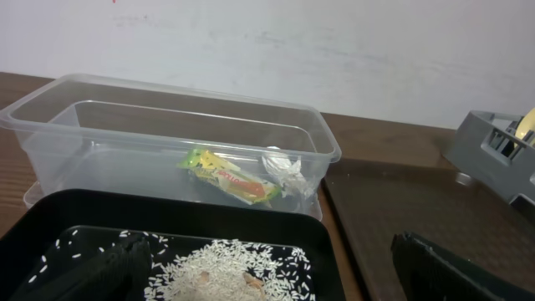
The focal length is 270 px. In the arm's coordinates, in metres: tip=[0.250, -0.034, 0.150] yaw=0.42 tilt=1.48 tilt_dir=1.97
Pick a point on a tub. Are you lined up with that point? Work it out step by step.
Tub: pixel (50, 125)
Going straight down, the gripper lands: below the picture
Offset right in the picture ≈ -0.177 m
Offset up in the picture ≈ 0.139 m
Picture right, in the arm's axes = (cos(yaw), sin(yaw)) = (cos(0.42), sin(0.42)) = (0.913, 0.408)
Picture up, in the arm's axes = (-sin(yaw), cos(yaw)) = (-0.408, 0.913)
Move = offset right × picture right + offset up × picture up = -0.177 × (0.913, 0.408) + 0.139 × (-0.408, 0.913) = (-0.218, 0.055) m
Goal = tip + move = (0.250, -0.034) + (-0.218, 0.055) = (0.032, 0.021) m
Length of the move = √((-0.218)² + 0.055²) = 0.225 m
Lined up (within 0.02 m)? 0.225 ≥ 0.02, so no
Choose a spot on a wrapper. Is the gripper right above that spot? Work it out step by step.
Wrapper: pixel (230, 175)
Going straight down, the gripper lands: below the picture
Offset right in the picture ≈ -0.022 m
Offset up in the picture ≈ 0.158 m
Picture right, in the arm's axes = (cos(yaw), sin(yaw)) = (cos(0.42), sin(0.42)) = (0.913, 0.408)
Picture up, in the arm's axes = (-sin(yaw), cos(yaw)) = (-0.408, 0.913)
Move = offset right × picture right + offset up × picture up = -0.022 × (0.913, 0.408) + 0.158 × (-0.408, 0.913) = (-0.085, 0.135) m
Goal = tip + move = (0.250, -0.034) + (-0.085, 0.135) = (0.165, 0.101) m
Length of the move = √((-0.085)² + 0.135²) = 0.160 m
Lined up (within 0.02 m)? 0.160 ≥ 0.02, so no
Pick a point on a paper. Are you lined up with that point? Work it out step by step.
Paper: pixel (282, 170)
Going straight down, the gripper lands: below the picture
Offset right in the picture ≈ 0.030 m
Offset up in the picture ≈ 0.162 m
Picture right, in the arm's axes = (cos(yaw), sin(yaw)) = (cos(0.42), sin(0.42)) = (0.913, 0.408)
Picture up, in the arm's axes = (-sin(yaw), cos(yaw)) = (-0.408, 0.913)
Move = offset right × picture right + offset up × picture up = 0.030 × (0.913, 0.408) + 0.162 × (-0.408, 0.913) = (-0.039, 0.160) m
Goal = tip + move = (0.250, -0.034) + (-0.039, 0.160) = (0.211, 0.126) m
Length of the move = √((-0.039)² + 0.160²) = 0.165 m
Lined up (within 0.02 m)? 0.165 ≥ 0.02, so no
